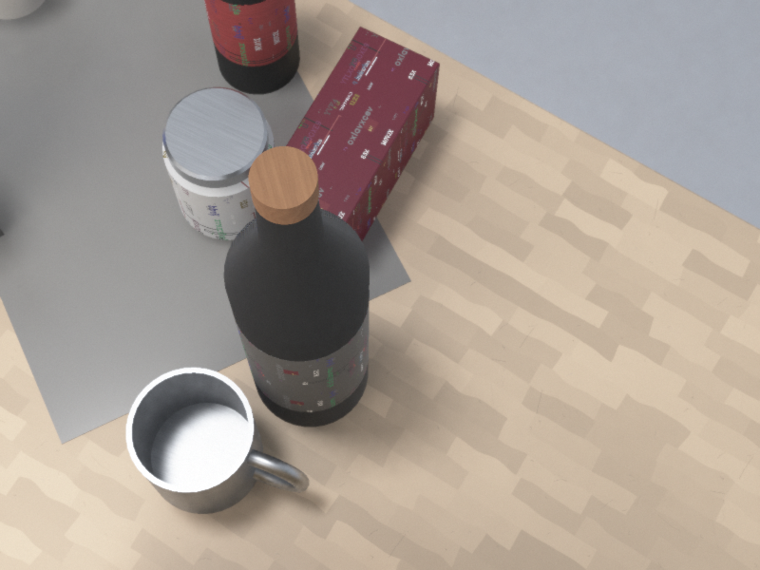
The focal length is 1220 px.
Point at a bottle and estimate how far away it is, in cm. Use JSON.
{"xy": [299, 294], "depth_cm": 59.9}
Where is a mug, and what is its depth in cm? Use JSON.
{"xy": [202, 443], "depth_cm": 79.0}
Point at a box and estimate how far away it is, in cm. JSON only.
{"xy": [367, 125], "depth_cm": 78.8}
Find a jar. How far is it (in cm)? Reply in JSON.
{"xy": [215, 158], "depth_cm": 75.6}
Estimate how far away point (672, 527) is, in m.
0.779
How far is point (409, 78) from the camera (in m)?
0.800
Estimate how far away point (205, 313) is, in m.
0.824
